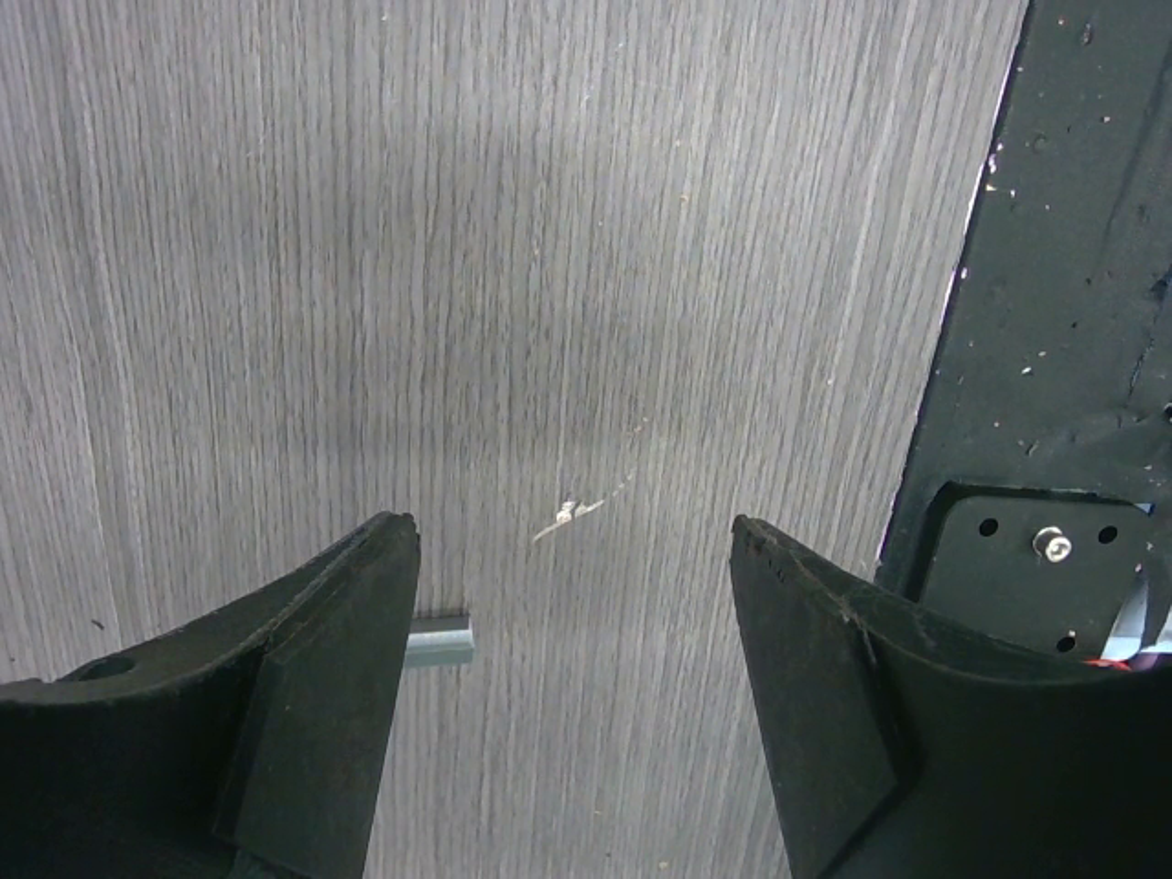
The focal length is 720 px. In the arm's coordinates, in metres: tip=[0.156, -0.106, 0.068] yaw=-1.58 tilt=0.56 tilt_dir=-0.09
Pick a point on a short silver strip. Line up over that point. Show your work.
Short silver strip: at (442, 641)
Spot straight below the gripper: (563, 444)
Offset right in the image ≈ -0.037 m
Offset up in the image ≈ -0.062 m
Image right, in the arm's axes = (cos(yaw), sin(yaw)) = (cos(-1.58), sin(-1.58)) = (-0.009, -1.000)
Image up, in the arm's axes = (-sin(yaw), cos(yaw)) = (1.000, -0.009)
Move = offset right × image right + offset up × image up = -0.037 × (-0.009, -1.000) + (-0.062) × (1.000, -0.009) = (-0.062, 0.038) m
Target = tip + move = (0.156, -0.106) + (-0.062, 0.038) = (0.094, -0.068) m
Distance to move = √((-0.062)² + 0.038²) = 0.073 m
Lined up before moving (within 0.02 m)? 0.073 ≥ 0.02, so no
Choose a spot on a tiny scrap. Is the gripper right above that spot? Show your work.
Tiny scrap: at (577, 513)
Spot straight below the gripper: (563, 444)
Offset right in the image ≈ 0.004 m
Offset up in the image ≈ -0.021 m
Image right, in the arm's axes = (cos(yaw), sin(yaw)) = (cos(-1.58), sin(-1.58)) = (-0.009, -1.000)
Image up, in the arm's axes = (-sin(yaw), cos(yaw)) = (1.000, -0.009)
Move = offset right × image right + offset up × image up = 0.004 × (-0.009, -1.000) + (-0.021) × (1.000, -0.009) = (-0.021, -0.004) m
Target = tip + move = (0.156, -0.106) + (-0.021, -0.004) = (0.135, -0.110) m
Distance to move = √((-0.021)² + (-0.004)²) = 0.021 m
Lined up (within 0.02 m)? 0.021 ≥ 0.02, so no
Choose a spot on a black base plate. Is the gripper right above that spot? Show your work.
Black base plate: at (1004, 568)
Spot straight below the gripper: (563, 444)
Offset right in the image ≈ 0.140 m
Offset up in the image ≈ -0.045 m
Image right, in the arm's axes = (cos(yaw), sin(yaw)) = (cos(-1.58), sin(-1.58)) = (-0.009, -1.000)
Image up, in the arm's axes = (-sin(yaw), cos(yaw)) = (1.000, -0.009)
Move = offset right × image right + offset up × image up = 0.140 × (-0.009, -1.000) + (-0.045) × (1.000, -0.009) = (-0.046, -0.140) m
Target = tip + move = (0.156, -0.106) + (-0.046, -0.140) = (0.110, -0.246) m
Distance to move = √((-0.046)² + (-0.140)²) = 0.147 m
Lined up (within 0.02 m)? 0.147 ≥ 0.02, so no
